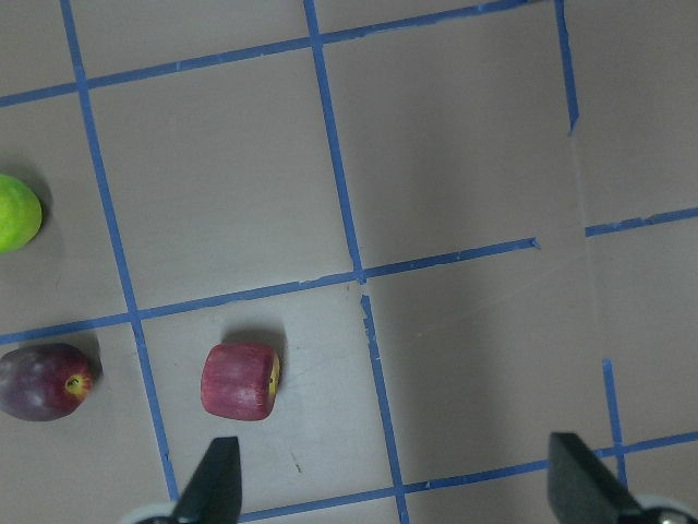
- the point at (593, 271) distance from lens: 52.3 cm
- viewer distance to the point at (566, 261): 52.2 cm
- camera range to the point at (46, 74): 50.5 cm
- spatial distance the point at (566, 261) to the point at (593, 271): 3.0 cm
